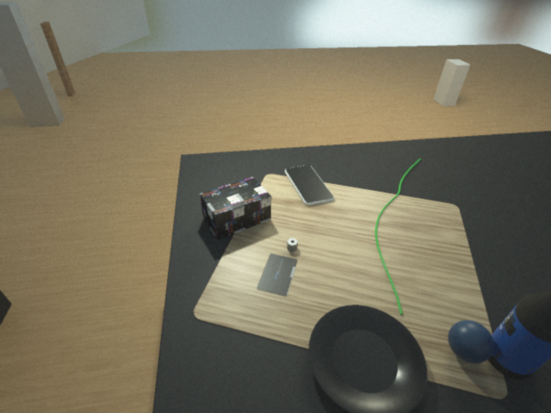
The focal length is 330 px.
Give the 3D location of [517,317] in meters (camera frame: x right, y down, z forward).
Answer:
(0.308, 0.141, 0.415)

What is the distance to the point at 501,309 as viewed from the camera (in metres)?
0.539

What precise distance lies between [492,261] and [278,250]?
1.330 ft

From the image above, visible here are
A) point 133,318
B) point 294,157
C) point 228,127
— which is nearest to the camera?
point 294,157

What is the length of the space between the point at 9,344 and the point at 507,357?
1.540m

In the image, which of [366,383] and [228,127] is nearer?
[366,383]

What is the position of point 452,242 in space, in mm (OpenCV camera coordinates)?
(356, 72, 656)

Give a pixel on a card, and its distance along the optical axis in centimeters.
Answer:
(277,274), 58.2 centimeters

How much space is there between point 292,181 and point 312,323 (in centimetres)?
37.8

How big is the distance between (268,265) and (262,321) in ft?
0.372

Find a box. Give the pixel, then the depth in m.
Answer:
[236, 207], 0.625 m

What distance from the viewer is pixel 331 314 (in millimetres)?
506

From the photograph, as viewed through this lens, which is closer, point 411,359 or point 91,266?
point 411,359

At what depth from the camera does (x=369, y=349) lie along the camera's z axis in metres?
0.475

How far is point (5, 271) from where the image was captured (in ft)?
4.825

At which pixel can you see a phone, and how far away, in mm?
[309,185], 786 mm

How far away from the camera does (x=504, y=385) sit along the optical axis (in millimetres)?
443

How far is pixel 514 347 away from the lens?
0.425 m

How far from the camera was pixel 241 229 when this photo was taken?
2.183 ft

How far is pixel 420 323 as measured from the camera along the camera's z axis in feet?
1.684
